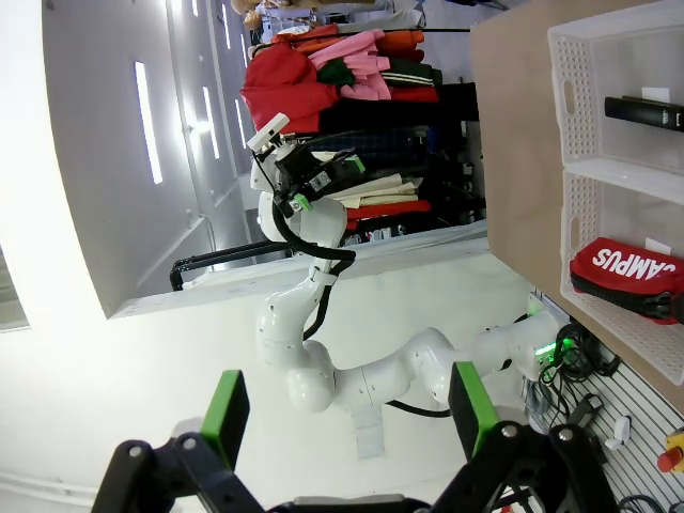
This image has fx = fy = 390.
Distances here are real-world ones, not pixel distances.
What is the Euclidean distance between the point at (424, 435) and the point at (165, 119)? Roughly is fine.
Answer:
11 feet
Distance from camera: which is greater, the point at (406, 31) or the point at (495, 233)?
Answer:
the point at (406, 31)
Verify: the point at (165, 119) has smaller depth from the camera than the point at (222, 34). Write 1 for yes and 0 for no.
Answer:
1
